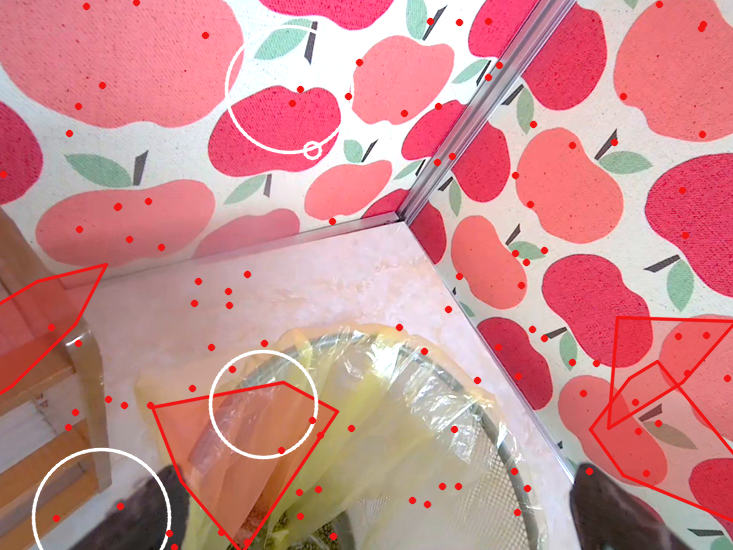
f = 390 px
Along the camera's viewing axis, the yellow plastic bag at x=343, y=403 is 283 mm out.
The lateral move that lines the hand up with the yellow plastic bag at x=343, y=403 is 27 mm left.
